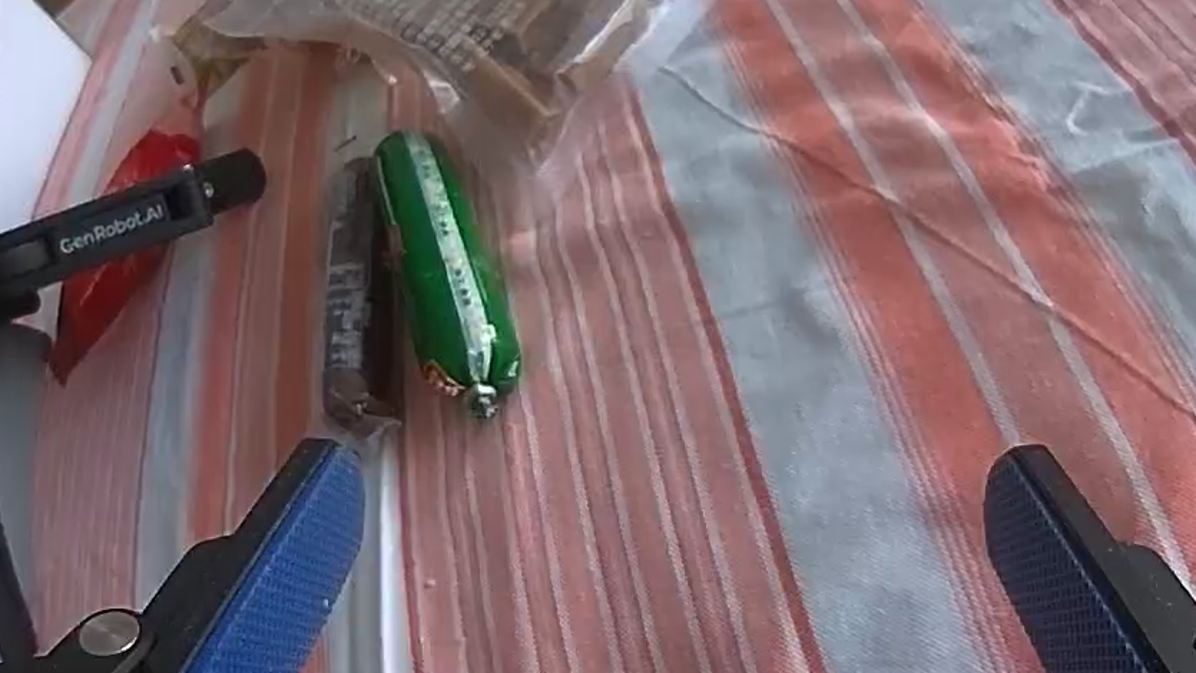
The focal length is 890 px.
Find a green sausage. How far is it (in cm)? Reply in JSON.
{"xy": [457, 299], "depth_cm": 19.8}
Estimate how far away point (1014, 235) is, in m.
0.172
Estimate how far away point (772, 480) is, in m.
0.163
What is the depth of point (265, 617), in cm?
8.2
